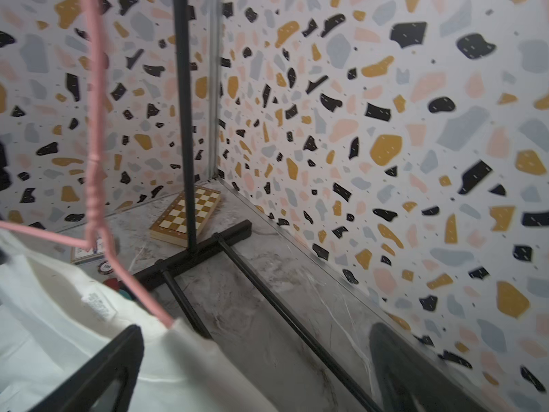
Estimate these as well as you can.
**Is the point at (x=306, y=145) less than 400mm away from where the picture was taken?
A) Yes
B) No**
B

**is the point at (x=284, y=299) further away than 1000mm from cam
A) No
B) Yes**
A

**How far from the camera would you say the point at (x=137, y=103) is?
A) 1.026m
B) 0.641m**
B

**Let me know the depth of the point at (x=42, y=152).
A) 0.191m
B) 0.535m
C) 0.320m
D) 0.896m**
B

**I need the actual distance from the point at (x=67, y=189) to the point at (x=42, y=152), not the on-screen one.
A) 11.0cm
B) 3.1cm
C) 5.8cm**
A

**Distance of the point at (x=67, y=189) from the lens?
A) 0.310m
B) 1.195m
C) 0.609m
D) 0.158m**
C

